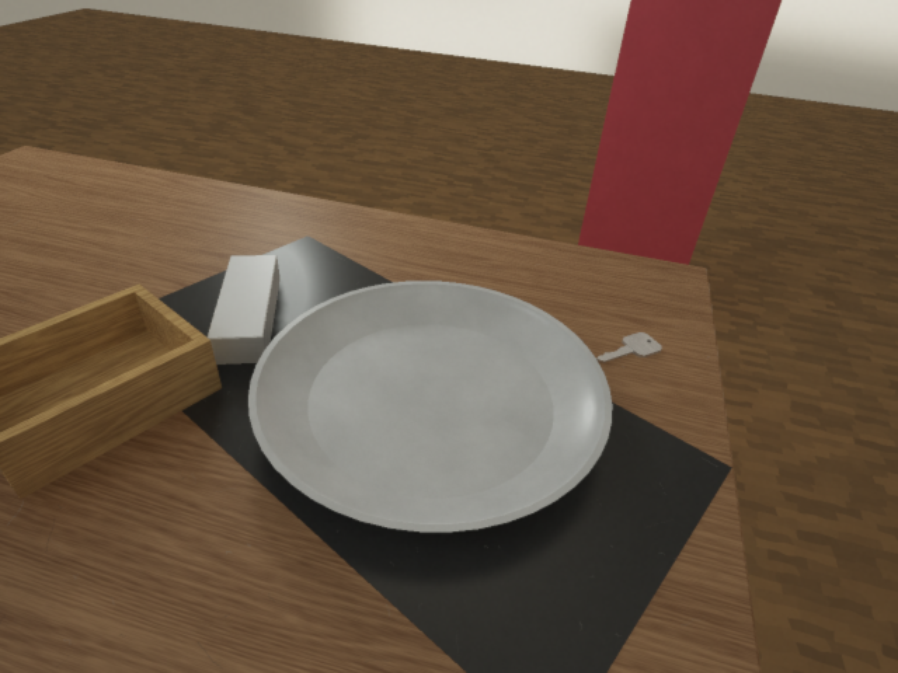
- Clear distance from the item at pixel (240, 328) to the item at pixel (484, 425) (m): 0.008
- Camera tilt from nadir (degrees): 52
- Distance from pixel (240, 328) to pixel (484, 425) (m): 0.192
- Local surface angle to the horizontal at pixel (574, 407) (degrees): 27
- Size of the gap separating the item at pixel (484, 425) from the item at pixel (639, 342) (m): 0.030
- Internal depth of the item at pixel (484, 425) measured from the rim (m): 0.019
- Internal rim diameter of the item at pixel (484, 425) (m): 0.234
